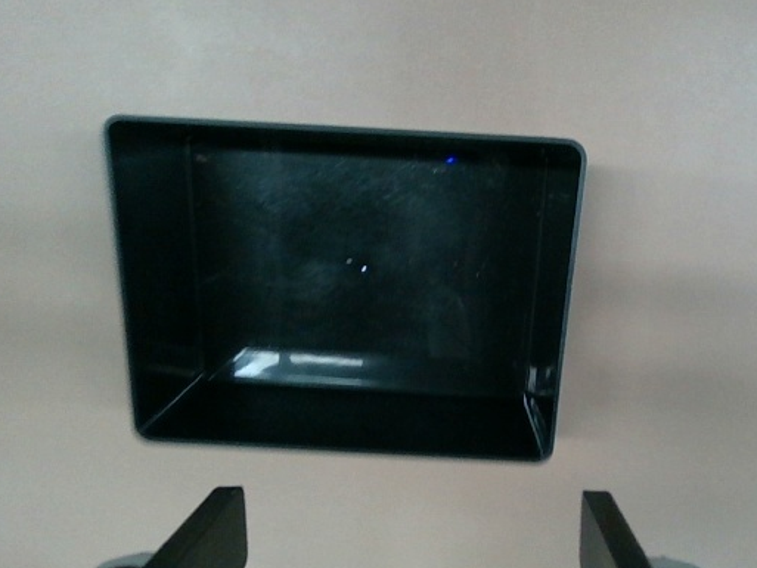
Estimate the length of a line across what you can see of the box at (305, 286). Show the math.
True size ≈ 32.8 cm
Opposite edges: (122, 276), (567, 301)
Size in pixels = √((567 - 122)² + (301 - 276)²) = 446 px
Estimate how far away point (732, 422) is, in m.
0.530
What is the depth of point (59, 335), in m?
0.514
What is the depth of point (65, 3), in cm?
44.5
